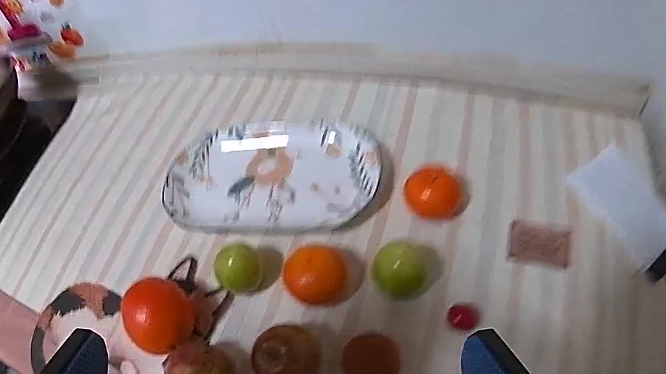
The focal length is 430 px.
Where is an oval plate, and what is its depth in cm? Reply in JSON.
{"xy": [357, 184], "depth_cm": 49.3}
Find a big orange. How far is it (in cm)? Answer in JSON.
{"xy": [156, 315], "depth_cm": 41.4}
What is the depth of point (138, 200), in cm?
58.5
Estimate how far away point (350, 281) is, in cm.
44.2
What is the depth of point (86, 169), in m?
0.66
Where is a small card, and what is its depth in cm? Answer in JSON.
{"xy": [540, 242], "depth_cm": 40.5}
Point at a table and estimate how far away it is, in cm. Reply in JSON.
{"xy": [495, 128], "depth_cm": 49.7}
